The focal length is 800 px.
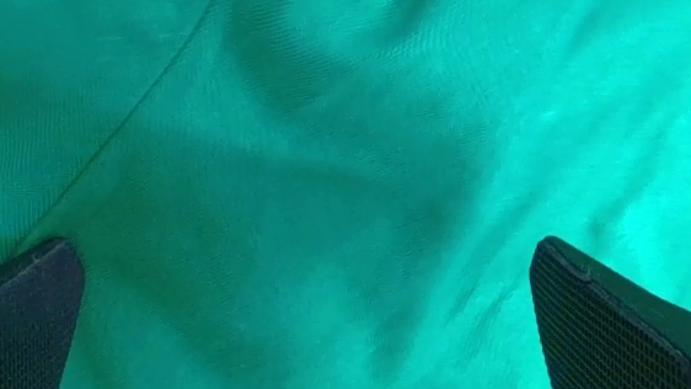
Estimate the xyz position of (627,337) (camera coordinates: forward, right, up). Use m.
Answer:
(0.103, 0.036, -0.018)

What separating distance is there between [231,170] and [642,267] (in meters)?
0.123

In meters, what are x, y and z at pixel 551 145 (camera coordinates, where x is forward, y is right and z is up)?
(0.196, 0.050, 0.012)

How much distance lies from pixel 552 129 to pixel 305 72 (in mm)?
67

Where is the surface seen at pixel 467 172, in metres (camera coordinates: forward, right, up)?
(0.186, 0.028, 0.005)

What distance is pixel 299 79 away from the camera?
0.162 metres

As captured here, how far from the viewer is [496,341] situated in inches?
8.10

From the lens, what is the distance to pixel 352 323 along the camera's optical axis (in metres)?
0.185

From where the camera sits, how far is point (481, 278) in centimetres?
19.8

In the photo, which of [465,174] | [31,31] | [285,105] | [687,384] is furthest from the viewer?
[465,174]

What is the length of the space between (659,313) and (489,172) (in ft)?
0.286

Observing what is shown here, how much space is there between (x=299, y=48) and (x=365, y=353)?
74 millimetres

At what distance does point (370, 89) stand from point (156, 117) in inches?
1.76

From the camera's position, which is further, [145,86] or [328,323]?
[328,323]

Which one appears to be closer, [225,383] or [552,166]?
[225,383]

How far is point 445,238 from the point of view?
189 millimetres

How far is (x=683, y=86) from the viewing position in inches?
8.28

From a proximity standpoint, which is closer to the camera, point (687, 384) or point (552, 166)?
point (687, 384)

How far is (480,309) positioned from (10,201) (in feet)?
0.369

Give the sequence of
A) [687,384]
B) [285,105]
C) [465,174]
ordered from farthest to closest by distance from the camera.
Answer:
[465,174] → [285,105] → [687,384]

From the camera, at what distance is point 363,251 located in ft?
0.596

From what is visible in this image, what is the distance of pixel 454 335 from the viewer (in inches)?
7.82

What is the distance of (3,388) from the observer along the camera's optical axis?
0.116m
